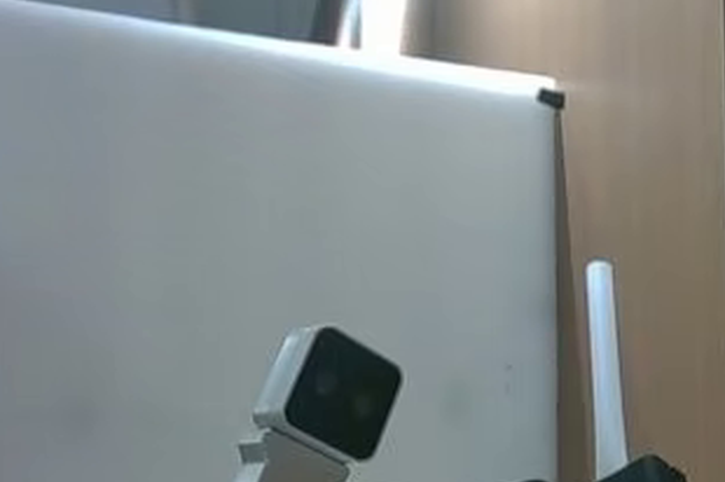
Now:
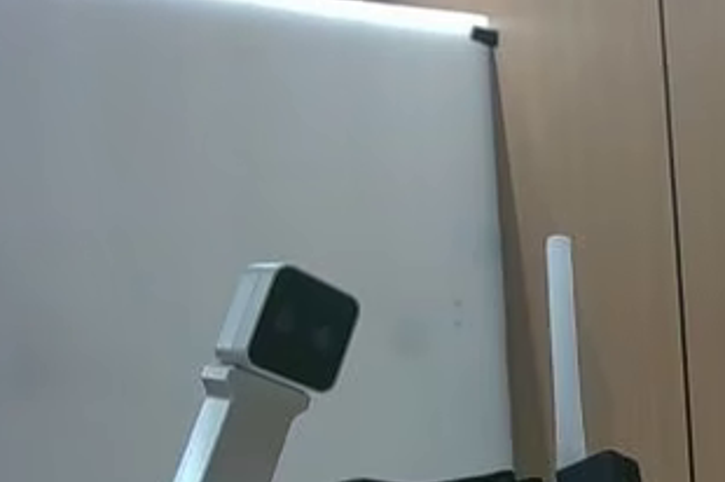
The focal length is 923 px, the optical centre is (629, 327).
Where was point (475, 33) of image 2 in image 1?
[542, 95]
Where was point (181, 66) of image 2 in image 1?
[248, 119]
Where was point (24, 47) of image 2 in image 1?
[98, 97]
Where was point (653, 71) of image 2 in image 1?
[717, 139]
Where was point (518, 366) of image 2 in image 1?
[567, 434]
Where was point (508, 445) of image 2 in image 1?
out of view
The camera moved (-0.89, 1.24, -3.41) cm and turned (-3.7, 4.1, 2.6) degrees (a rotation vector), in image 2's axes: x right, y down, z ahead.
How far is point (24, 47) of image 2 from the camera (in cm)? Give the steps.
In image 1: (98, 97)
Lens distortion: too large to triangulate
Depth: about 78.2 cm
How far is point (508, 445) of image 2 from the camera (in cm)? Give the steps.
In image 1: out of view, so can't triangulate
Depth: about 100.2 cm
